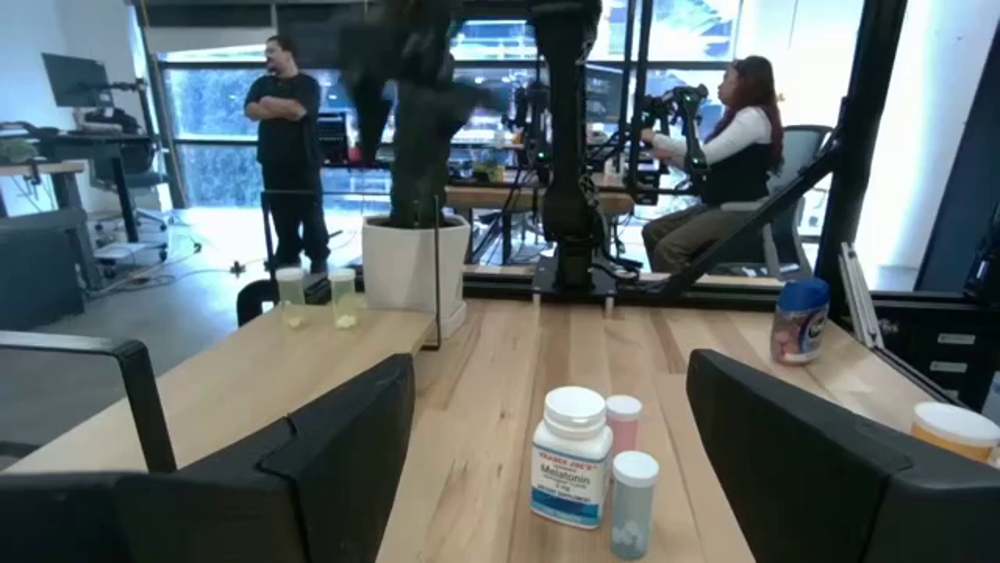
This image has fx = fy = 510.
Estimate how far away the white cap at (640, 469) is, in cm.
29.5
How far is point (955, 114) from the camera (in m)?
3.11
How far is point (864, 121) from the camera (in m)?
0.66
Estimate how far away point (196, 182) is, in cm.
454.3
